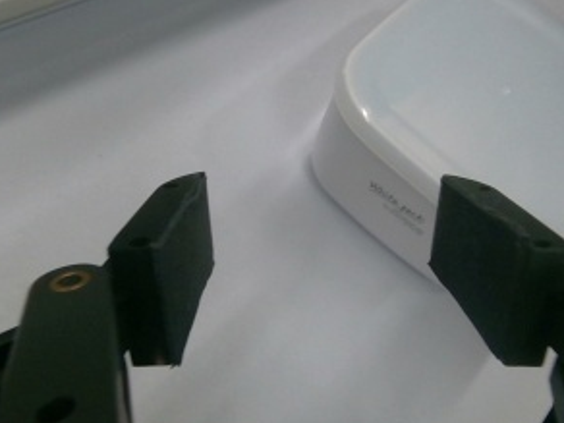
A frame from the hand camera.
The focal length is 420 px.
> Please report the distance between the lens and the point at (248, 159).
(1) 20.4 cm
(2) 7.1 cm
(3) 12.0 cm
(1) 20.4 cm
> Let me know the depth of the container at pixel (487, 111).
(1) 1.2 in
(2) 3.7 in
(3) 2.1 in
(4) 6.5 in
(4) 6.5 in
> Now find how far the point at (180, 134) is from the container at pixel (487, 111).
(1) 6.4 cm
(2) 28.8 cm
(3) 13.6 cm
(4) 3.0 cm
(3) 13.6 cm
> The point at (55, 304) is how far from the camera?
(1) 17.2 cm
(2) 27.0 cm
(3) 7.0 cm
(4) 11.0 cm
(3) 7.0 cm
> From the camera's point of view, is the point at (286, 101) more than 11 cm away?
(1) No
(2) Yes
(2) Yes
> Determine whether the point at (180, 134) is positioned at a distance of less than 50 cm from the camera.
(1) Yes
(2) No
(1) Yes
